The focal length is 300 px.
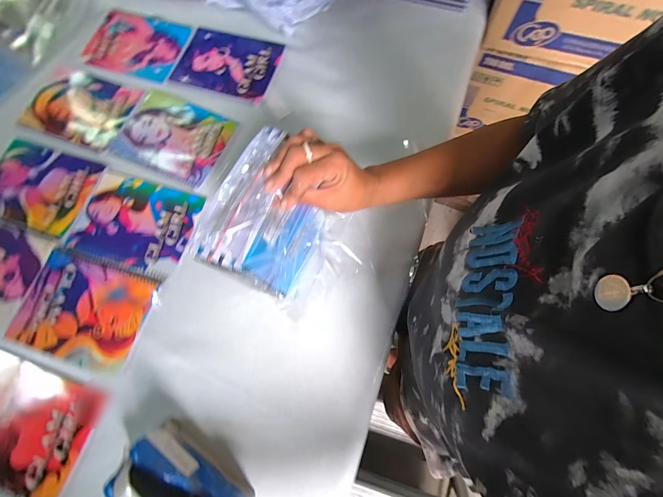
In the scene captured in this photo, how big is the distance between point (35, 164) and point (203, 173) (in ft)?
1.031

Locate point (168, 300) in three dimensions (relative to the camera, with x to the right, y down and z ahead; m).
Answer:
(-0.254, 0.081, 0.470)

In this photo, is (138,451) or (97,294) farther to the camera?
(97,294)

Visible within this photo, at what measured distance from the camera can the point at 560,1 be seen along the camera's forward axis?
52.0 cm

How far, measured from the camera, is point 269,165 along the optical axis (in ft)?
1.001

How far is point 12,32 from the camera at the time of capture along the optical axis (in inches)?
26.53

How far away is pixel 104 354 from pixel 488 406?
50.7 centimetres

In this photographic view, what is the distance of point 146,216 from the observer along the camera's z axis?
511 mm

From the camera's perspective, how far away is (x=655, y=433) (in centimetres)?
12.3

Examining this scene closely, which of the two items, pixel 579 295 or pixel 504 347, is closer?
pixel 579 295

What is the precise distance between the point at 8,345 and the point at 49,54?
575 millimetres

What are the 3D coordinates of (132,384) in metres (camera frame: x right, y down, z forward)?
(-0.287, 0.196, 0.436)

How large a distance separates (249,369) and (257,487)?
0.147m

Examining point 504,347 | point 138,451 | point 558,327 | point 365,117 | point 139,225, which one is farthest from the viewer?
point 365,117

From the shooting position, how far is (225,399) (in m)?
0.433

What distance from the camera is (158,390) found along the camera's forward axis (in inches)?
17.14

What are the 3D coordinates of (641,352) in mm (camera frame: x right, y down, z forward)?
(133, 45, 130)

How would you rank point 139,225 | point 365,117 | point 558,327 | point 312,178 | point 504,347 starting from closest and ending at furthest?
point 558,327, point 504,347, point 312,178, point 139,225, point 365,117

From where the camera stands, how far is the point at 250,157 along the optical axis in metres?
0.318

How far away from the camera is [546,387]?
0.167 m

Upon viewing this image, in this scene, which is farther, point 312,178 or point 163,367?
point 163,367

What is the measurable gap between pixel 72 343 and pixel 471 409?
0.543 meters

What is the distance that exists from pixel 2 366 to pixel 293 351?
0.425 metres
